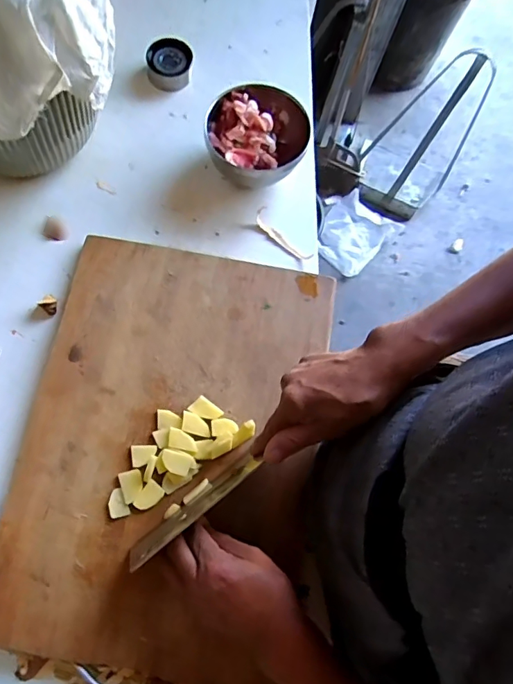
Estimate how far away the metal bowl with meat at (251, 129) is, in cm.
64.1
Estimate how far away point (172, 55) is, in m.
0.685
